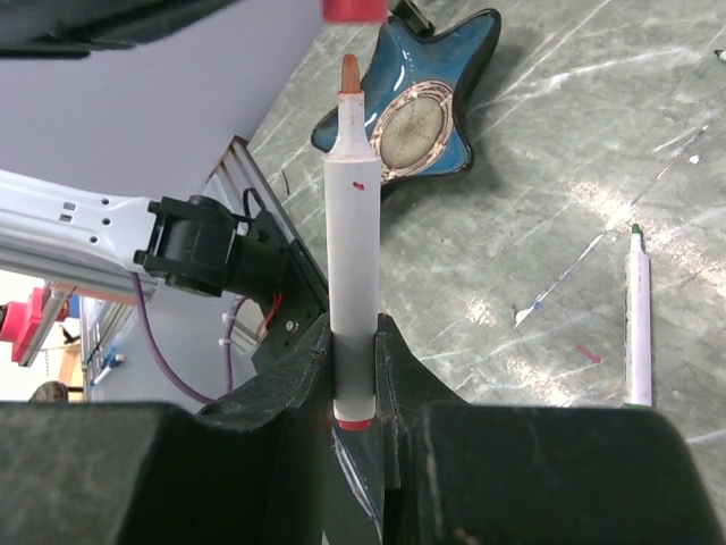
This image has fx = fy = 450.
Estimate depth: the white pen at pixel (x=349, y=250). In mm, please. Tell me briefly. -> 109 mm, roughly.
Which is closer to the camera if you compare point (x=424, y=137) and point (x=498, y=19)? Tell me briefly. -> Point (x=498, y=19) is closer to the camera.
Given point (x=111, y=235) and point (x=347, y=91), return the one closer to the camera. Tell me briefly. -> Point (x=347, y=91).
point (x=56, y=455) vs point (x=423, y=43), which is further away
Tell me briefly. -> The more distant is point (x=423, y=43).
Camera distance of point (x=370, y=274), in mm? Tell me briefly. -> Approximately 114 mm.
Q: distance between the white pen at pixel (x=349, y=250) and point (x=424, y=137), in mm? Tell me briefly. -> I get 323 mm.
